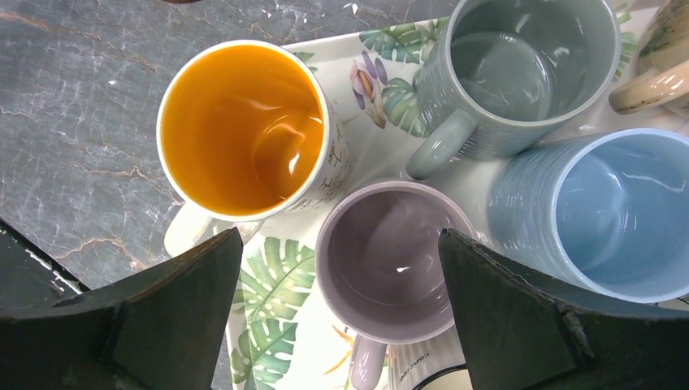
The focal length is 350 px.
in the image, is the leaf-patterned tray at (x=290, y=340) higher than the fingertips no
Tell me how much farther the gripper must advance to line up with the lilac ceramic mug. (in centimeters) 4.7 cm
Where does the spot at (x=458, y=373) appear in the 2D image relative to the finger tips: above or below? below
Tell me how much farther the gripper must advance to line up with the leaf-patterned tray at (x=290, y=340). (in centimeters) 0.8 cm
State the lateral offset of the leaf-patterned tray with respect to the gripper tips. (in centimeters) left 4.1 cm
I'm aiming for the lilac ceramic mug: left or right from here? right
